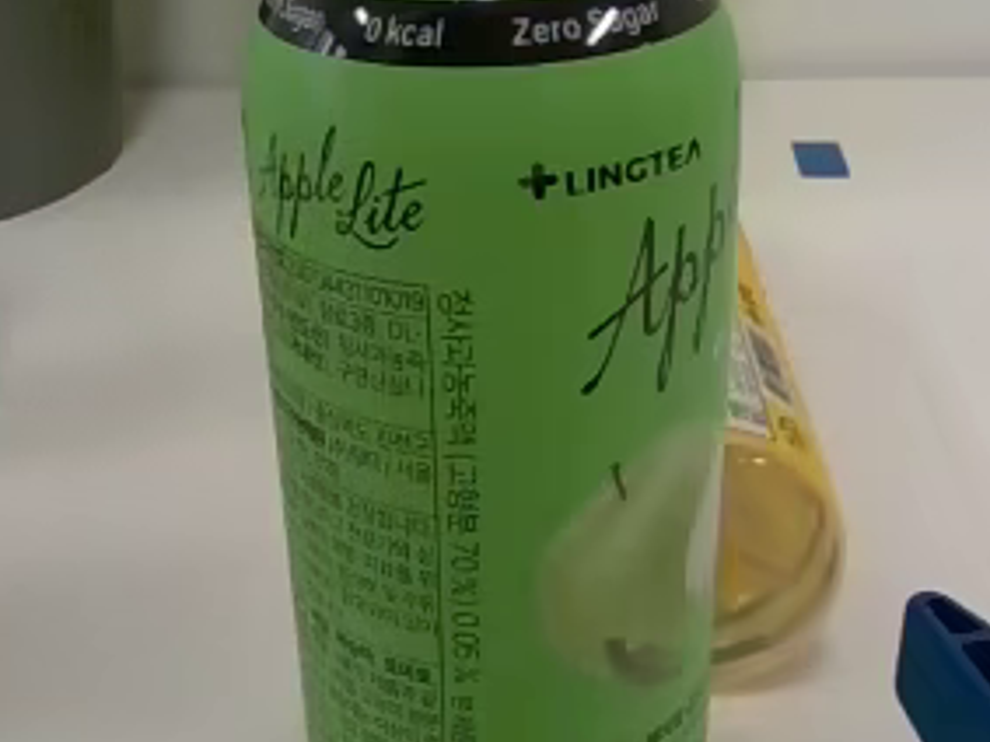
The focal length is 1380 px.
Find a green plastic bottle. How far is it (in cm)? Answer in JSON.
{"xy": [491, 152], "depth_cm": 14.9}
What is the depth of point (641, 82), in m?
0.150
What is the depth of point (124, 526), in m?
0.351
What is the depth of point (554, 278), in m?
0.155
